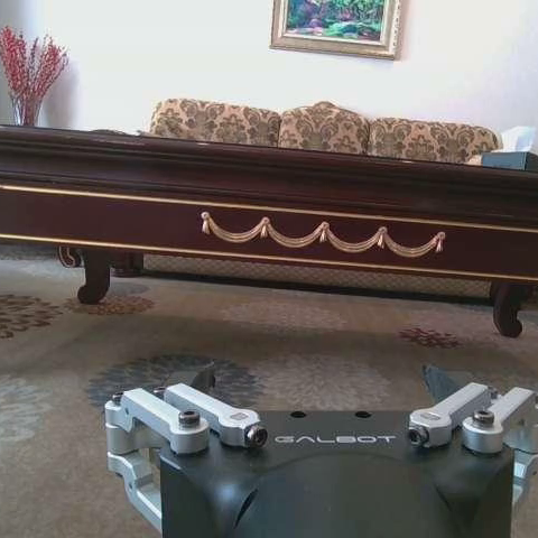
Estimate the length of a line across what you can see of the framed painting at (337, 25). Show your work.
Actual size ≈ 77.7 cm
Edges: (272, 21), (397, 29)
Size in the image = √((397 − 272)² + (29 − 21)²) = 125 px
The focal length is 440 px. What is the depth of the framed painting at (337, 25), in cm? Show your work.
Distance = focal length × actual size ÷ size in the image = 440 × 77.7 ÷ 125 = 273.5 cm
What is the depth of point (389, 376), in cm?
111.3
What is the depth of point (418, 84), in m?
2.763
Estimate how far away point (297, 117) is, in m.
2.557
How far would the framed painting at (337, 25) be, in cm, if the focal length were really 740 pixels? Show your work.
Distance = focal length × actual size ÷ size in the image = 740 × 77.7 ÷ 125 = 460.0 cm
